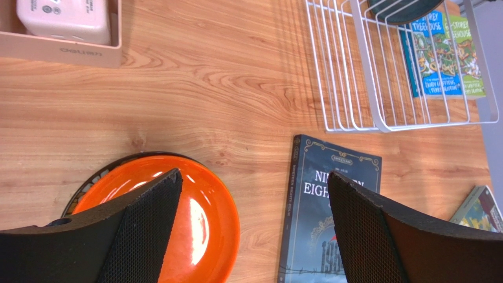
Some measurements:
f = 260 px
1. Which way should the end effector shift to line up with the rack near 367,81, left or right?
Right
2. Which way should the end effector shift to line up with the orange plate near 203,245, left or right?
Left
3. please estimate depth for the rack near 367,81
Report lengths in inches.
10.8 inches
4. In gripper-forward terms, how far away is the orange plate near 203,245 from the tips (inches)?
0.4 inches
